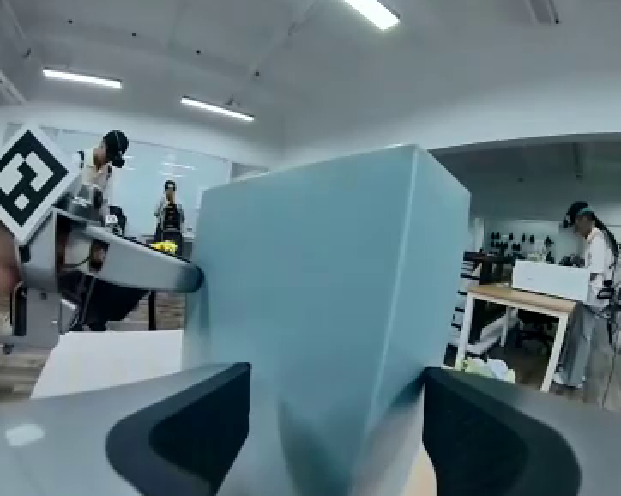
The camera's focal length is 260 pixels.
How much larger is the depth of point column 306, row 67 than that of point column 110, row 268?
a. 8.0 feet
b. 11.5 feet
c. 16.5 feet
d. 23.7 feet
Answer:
b.
